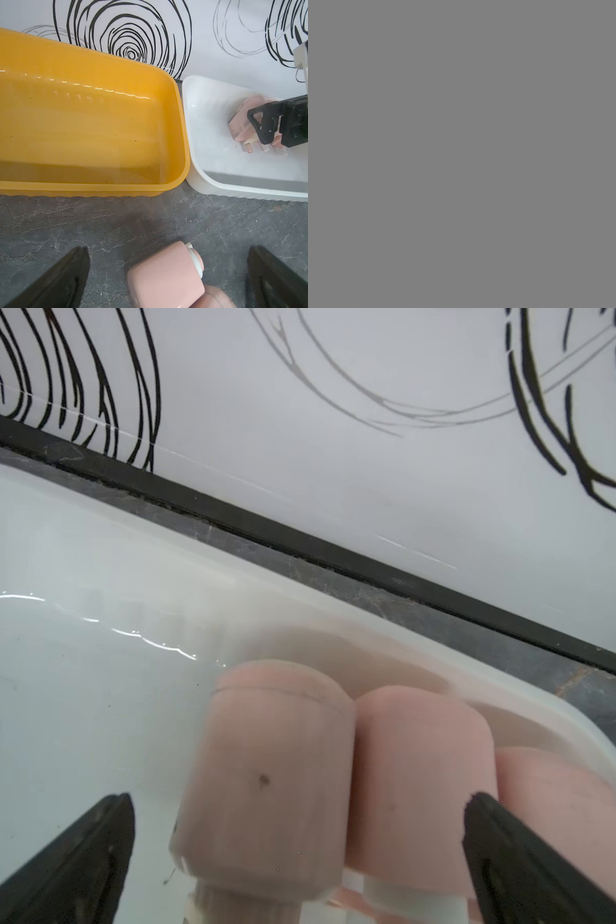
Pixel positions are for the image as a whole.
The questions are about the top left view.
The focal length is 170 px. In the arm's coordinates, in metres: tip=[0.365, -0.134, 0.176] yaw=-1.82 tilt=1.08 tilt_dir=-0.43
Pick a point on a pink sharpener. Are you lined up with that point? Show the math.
Pink sharpener: pixel (165, 274)
Going straight down, the gripper lands at: (136, 263)
Gap right in the picture: about 0.028 m
Gap up in the picture: about -0.009 m
Picture right, in the arm's axes = (cos(yaw), sin(yaw)) = (cos(-1.82), sin(-1.82)) = (-0.247, -0.969)
Picture up, in the arm's axes = (-sin(yaw), cos(yaw)) = (0.969, -0.247)
Move = gap right * picture right + gap up * picture up = 0.028 * (-0.247, -0.969) + (-0.009) * (0.969, -0.247) = (-0.016, -0.025) m
New position = tip + move = (0.365, -0.134) + (-0.016, -0.025) = (0.349, -0.159) m
Distance to move = sqrt((-0.016)^2 + (-0.025)^2) = 0.030 m
Lined up (within 0.02 m)? 0.030 >= 0.02, so no
